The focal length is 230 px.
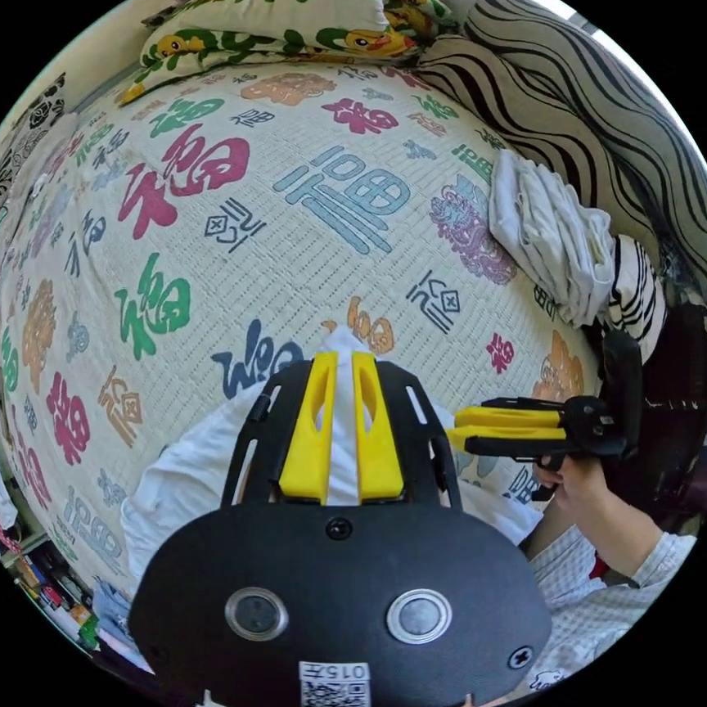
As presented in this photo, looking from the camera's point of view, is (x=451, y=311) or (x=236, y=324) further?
(x=451, y=311)

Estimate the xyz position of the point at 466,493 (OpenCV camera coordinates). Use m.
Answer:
(0.194, 0.239, 0.328)

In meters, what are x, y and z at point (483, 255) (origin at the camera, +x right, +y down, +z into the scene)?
(0.250, -0.186, 0.379)

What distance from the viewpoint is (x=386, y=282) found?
333mm

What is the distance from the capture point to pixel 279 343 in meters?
0.296

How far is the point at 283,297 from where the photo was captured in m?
0.302

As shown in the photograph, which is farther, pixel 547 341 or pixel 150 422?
pixel 547 341

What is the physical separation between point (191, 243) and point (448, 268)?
1.392 ft

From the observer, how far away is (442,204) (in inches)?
14.63

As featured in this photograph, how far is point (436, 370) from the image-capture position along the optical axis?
33.9 centimetres

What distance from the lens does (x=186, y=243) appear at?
0.279 m

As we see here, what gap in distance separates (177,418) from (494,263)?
60.4 cm

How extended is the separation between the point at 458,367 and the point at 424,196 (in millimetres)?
321

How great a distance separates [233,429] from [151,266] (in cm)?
28.9

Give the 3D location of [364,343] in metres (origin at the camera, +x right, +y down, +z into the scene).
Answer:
(0.015, -0.014, 0.319)

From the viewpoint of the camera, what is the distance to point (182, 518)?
0.247 m

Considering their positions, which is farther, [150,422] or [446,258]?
[446,258]

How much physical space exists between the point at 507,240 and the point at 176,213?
61.7cm

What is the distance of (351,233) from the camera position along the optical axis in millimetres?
329

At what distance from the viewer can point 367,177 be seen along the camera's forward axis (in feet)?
1.138

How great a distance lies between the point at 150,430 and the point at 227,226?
0.335 metres
